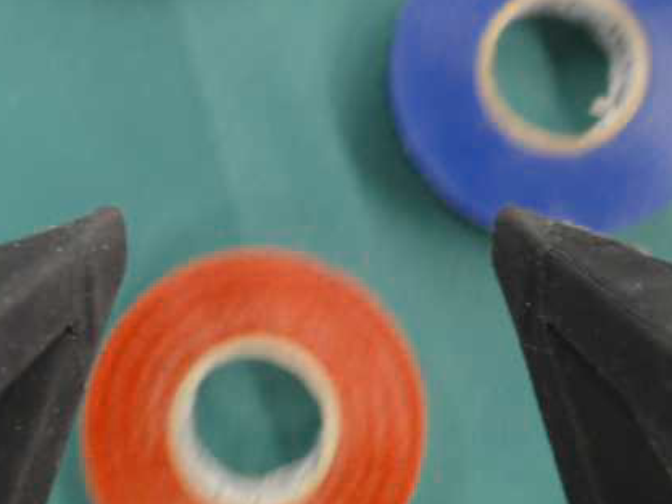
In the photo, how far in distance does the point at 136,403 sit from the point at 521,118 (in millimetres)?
110

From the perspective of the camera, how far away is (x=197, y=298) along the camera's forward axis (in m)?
0.22

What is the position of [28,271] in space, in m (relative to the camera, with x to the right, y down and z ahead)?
(-0.038, 0.002, 0.127)

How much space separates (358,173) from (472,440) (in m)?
0.07

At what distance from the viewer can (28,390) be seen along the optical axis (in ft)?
0.45

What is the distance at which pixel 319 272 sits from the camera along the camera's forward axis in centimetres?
22.4

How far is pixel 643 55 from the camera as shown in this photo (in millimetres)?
226

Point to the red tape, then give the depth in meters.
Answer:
(255, 396), 0.241 meters

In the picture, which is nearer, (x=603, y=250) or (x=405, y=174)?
(x=603, y=250)

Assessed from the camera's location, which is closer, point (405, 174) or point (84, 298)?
point (84, 298)

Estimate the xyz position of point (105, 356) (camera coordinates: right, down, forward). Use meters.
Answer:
(-0.050, 0.023, 0.222)

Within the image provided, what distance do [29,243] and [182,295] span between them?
0.09 m

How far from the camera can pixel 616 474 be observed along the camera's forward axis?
129mm

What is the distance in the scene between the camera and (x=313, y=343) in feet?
0.73

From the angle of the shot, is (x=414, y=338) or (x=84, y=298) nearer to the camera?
(x=84, y=298)

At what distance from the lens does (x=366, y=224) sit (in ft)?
0.80

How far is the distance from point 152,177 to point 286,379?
0.06 metres

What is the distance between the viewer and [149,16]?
0.24 meters
